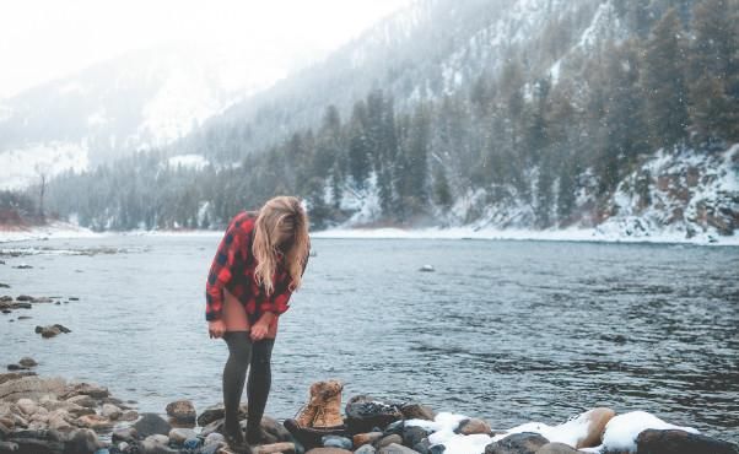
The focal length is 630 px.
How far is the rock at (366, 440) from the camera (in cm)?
758.2
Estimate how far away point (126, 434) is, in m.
7.297
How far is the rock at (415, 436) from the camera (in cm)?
765.6
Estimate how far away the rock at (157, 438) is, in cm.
708.6
